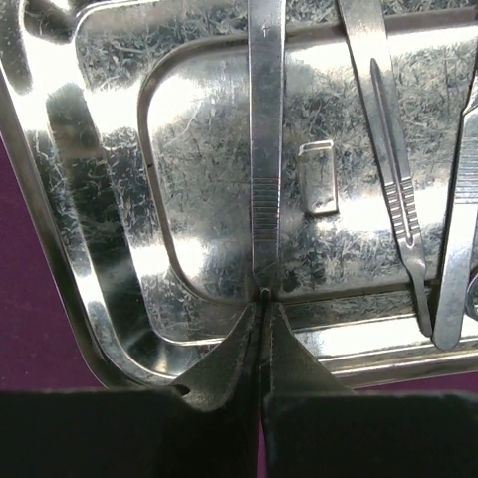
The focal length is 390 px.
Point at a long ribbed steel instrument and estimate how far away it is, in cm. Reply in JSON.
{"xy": [267, 149], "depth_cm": 12.8}
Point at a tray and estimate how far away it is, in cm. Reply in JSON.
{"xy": [94, 199], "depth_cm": 13.1}
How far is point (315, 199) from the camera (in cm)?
13.5
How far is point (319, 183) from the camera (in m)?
0.13
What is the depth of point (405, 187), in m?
0.13
